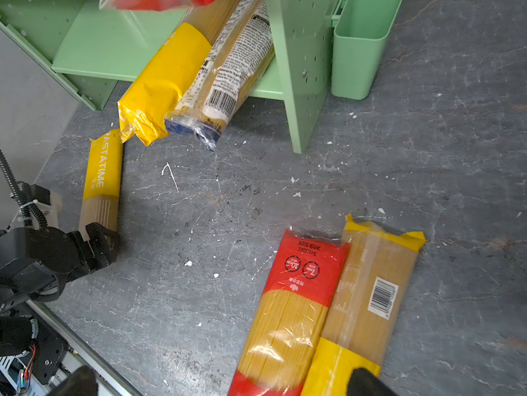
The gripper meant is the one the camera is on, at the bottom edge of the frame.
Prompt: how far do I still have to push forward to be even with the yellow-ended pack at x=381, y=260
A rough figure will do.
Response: 8 inches.

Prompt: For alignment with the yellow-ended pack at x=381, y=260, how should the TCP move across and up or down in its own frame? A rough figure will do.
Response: Right by 7 inches, down by 3 inches.

